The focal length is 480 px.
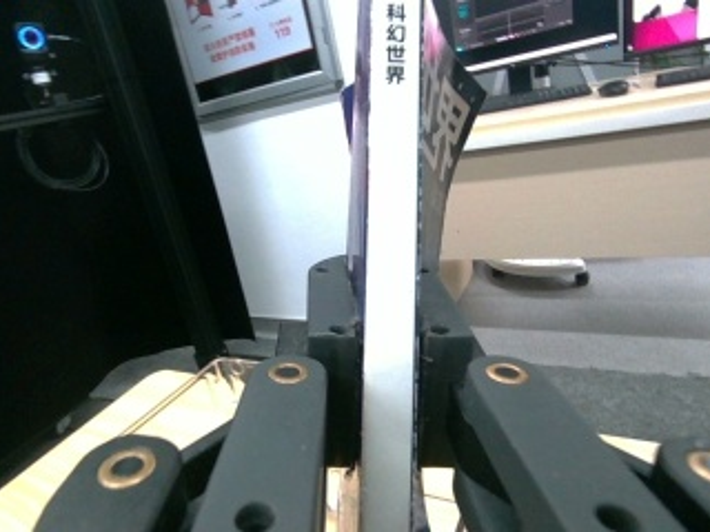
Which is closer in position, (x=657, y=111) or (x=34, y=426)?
(x=657, y=111)

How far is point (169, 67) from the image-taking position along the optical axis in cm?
152.1

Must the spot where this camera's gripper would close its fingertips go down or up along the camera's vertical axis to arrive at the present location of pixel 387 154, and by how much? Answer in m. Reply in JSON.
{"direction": "up", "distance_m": 0.026}

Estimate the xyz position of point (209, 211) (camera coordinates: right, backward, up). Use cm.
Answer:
(-53.1, -172.6, 19.8)

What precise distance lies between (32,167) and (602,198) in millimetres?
1604

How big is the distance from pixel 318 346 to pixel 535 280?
2.03 meters

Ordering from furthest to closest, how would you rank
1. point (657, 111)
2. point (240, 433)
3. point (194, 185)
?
point (194, 185)
point (657, 111)
point (240, 433)

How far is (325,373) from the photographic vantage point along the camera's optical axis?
0.239ft

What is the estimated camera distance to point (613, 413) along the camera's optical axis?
49.78 inches

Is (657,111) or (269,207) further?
(269,207)

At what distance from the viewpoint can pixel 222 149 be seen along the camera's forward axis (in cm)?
178.8

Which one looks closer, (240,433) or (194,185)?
(240,433)

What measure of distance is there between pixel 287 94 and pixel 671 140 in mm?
1093

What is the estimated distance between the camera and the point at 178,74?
153.1 cm

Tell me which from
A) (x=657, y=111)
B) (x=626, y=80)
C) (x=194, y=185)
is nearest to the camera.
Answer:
(x=657, y=111)

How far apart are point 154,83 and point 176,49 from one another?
0.13 metres

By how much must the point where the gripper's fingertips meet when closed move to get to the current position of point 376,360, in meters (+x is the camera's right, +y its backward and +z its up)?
(0.002, 0.038, -0.006)

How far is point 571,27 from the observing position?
152.6cm

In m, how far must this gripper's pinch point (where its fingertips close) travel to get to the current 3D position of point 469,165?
1.38

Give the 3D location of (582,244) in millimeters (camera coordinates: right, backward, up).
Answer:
(628, -1374, 58)

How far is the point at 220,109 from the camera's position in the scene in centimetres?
171.4

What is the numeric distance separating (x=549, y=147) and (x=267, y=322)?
127.7 centimetres

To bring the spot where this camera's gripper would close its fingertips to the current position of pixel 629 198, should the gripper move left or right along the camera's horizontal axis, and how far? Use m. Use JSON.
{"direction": "right", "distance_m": 0.693}

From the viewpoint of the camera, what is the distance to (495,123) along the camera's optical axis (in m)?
1.39

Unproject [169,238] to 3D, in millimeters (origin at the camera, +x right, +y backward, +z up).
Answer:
(-659, -1672, 98)

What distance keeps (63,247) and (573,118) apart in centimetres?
153.0

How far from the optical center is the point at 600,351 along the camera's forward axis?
1490mm
